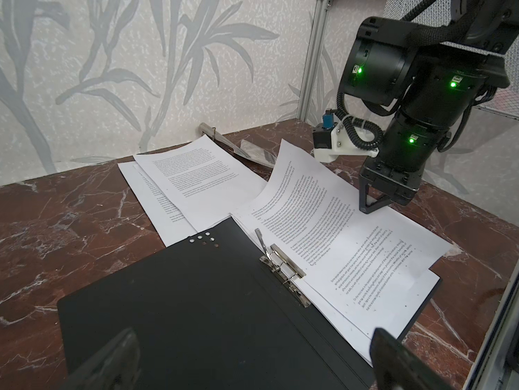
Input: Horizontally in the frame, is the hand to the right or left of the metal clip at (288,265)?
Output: left
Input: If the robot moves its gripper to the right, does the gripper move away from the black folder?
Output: Yes.
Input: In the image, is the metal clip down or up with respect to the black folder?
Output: up
